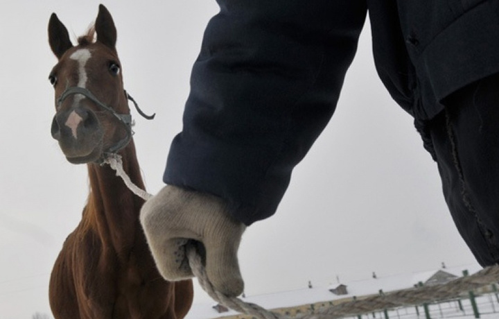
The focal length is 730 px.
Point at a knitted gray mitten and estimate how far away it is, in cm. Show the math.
Position in the image: (198, 227)
Edge pixels: (150, 199), (242, 282)
Size in pixels = √((242 - 150)² + (282 - 199)²) = 124 px
Actual size ≈ 12.0 cm
Distance = focal length · actual size / size in pixels = 730 · 12.0 / 124 = 70.6 cm
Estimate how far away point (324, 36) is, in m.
0.734
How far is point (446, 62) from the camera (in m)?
0.675
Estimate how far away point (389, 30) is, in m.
0.727
